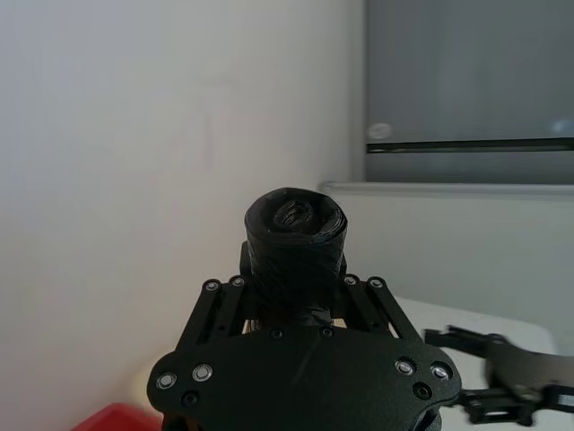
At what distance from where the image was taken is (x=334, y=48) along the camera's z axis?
1032 mm

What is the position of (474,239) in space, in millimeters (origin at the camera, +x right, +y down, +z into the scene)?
(445, 47, 836)

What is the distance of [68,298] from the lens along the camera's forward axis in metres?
0.39

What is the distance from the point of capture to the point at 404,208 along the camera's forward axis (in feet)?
2.94

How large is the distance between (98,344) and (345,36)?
3.547 feet

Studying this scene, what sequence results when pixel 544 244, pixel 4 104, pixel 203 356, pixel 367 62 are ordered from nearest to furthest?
pixel 203 356 → pixel 4 104 → pixel 544 244 → pixel 367 62

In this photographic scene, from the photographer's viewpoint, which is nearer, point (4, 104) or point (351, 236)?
point (4, 104)

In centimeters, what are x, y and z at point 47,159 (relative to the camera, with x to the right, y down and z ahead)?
(-24.6, -6.2, 36.0)

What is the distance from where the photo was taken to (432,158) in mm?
1118

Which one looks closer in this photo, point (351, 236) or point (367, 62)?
point (351, 236)

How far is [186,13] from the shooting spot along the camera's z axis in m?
0.52

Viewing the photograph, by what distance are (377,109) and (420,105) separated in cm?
13.4

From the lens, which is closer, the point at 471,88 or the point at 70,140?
the point at 70,140

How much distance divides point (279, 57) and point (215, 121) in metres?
0.27

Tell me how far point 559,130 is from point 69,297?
3.926 ft

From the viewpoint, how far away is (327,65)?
993 millimetres

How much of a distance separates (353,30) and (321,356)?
1248 mm

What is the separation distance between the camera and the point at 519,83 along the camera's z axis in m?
0.98

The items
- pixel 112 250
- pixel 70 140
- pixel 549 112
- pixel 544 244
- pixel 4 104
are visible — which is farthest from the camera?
pixel 549 112

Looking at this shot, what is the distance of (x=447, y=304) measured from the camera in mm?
898

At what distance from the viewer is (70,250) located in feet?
1.27

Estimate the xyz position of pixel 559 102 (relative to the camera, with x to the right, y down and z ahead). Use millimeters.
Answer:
(741, -319, 955)

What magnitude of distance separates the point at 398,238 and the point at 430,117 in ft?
1.42
